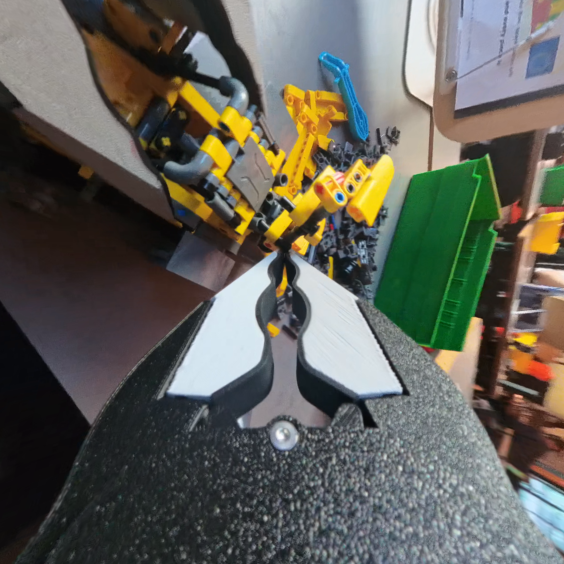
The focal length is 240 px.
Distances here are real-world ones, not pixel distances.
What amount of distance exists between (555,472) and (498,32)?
7358 mm

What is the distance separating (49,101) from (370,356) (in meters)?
0.119

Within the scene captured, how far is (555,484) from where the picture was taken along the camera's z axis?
4030 mm

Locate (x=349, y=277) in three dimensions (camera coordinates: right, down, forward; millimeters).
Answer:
(87, -6, 309)

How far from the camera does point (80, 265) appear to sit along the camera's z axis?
0.157m

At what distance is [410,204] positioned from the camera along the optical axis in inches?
15.94

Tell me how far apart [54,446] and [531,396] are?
238.9 cm

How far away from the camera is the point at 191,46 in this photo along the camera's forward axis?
17.1cm

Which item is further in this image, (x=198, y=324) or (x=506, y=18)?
(x=506, y=18)

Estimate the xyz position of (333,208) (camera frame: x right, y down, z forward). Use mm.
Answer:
(24, -33, 109)

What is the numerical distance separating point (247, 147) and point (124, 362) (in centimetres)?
17.3

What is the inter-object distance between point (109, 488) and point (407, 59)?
50.0 centimetres

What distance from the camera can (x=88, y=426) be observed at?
27.3 cm

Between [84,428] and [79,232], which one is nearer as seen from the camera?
[79,232]

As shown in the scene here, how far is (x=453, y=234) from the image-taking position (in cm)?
34.0

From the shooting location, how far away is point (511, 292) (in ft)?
4.673

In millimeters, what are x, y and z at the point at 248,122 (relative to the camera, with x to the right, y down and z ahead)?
(-15, -75, 113)

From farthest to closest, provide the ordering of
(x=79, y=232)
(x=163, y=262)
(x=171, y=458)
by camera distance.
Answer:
(x=163, y=262) → (x=79, y=232) → (x=171, y=458)

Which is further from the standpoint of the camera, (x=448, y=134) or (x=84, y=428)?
(x=448, y=134)

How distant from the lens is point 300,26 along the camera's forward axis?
222 millimetres

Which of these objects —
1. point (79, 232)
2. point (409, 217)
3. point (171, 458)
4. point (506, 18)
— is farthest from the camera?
point (409, 217)

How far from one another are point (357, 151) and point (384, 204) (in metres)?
0.105

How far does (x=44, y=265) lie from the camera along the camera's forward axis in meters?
0.147
